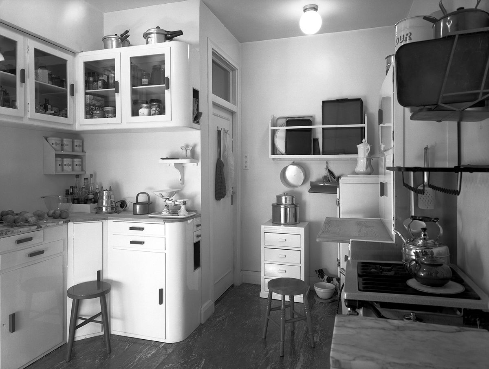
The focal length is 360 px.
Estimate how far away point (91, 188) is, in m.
3.293
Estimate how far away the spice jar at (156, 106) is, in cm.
287.1
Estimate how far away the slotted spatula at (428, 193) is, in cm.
190.1
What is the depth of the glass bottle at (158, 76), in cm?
287.3
